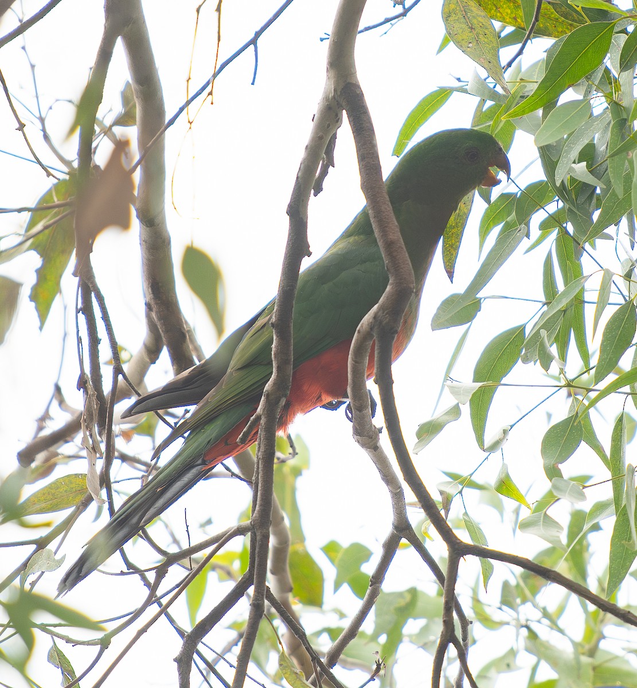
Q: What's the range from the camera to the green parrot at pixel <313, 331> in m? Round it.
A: 0.66 m
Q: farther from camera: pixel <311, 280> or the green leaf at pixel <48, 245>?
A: pixel <311, 280>
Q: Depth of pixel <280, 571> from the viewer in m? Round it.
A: 0.80 m
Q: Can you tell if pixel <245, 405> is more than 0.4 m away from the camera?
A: yes
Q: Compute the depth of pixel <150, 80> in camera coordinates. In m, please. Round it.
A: 0.59 m
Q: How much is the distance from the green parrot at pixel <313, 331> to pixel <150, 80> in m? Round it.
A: 0.19 m
